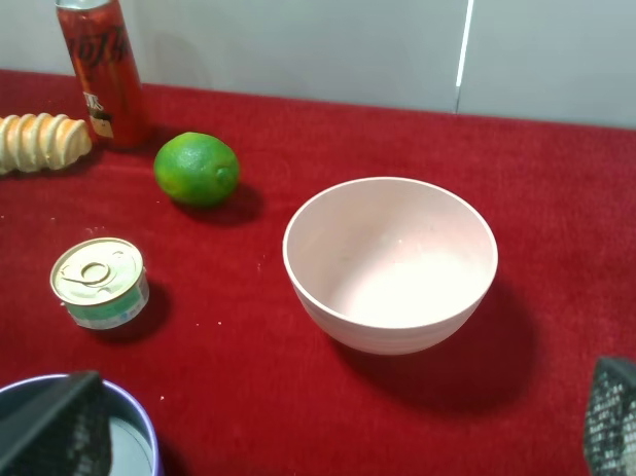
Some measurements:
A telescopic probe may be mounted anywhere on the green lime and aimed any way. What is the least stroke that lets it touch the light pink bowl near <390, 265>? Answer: 10 cm
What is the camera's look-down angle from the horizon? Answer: 44 deg
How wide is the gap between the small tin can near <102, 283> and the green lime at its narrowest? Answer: 7 cm
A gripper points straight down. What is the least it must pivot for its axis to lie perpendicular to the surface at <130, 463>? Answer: 6 deg
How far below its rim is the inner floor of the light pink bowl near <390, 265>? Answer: 7 cm
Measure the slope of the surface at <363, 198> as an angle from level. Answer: 76 deg
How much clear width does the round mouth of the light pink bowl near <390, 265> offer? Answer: 14 cm
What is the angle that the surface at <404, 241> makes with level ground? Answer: 55 deg
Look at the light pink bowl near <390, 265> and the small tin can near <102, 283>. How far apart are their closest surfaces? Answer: 11 cm
